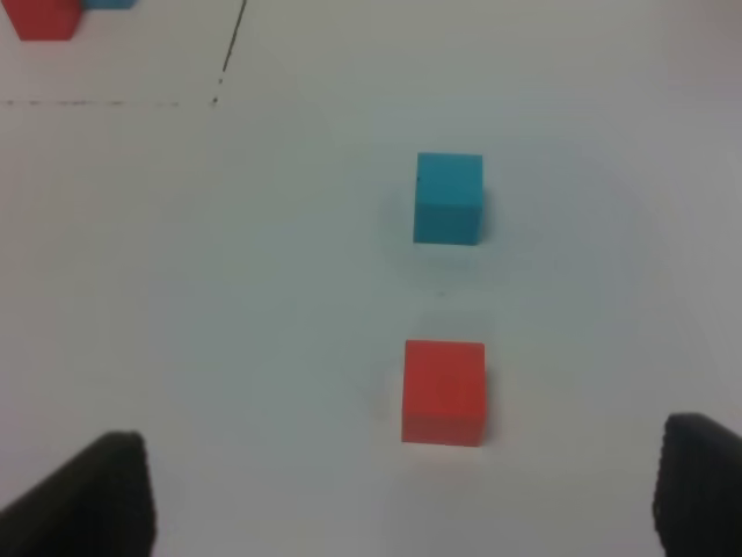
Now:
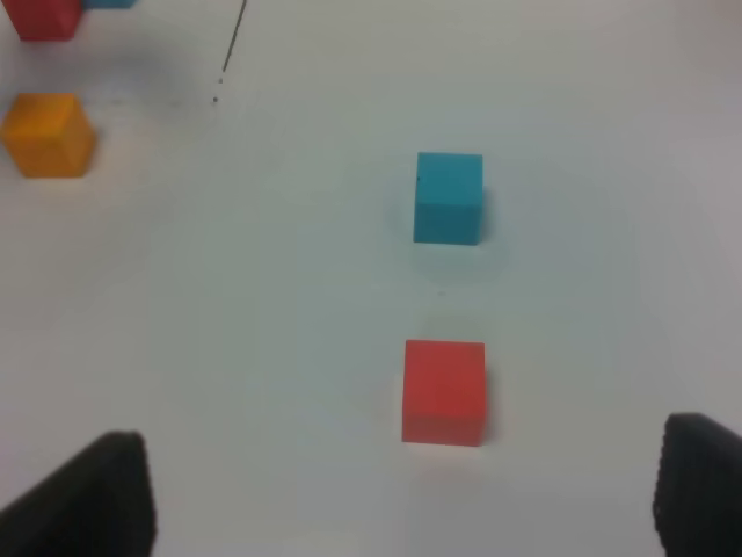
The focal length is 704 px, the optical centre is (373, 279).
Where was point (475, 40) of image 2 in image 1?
[475, 40]
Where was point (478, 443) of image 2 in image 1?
[478, 444]
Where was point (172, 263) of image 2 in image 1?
[170, 263]
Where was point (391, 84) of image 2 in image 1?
[390, 84]
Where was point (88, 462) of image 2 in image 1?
on the gripper
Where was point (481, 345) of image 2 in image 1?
[481, 345]
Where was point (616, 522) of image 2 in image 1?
[616, 523]
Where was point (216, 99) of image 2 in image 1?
[215, 99]
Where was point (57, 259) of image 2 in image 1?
[55, 259]
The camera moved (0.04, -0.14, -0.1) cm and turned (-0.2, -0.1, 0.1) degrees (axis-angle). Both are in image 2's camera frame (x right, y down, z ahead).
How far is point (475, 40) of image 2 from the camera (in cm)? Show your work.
In image 1: (475, 40)
Lens distortion: small
With the camera's turn undone = (475, 40) rotated by (0.2, 0.1, -0.1) degrees = (476, 37)
Disparity in y = 37 - 40 = -3 px, too small to triangulate
Depth ~ 55.9 cm
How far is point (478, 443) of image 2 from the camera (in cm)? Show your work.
In image 1: (478, 444)
Lens distortion: small
With the camera's turn undone = (478, 444) rotated by (0.2, 0.1, -0.1) degrees = (479, 441)
Disparity in y = 441 - 443 = -2 px, too small to triangulate
Depth ~ 36.0 cm
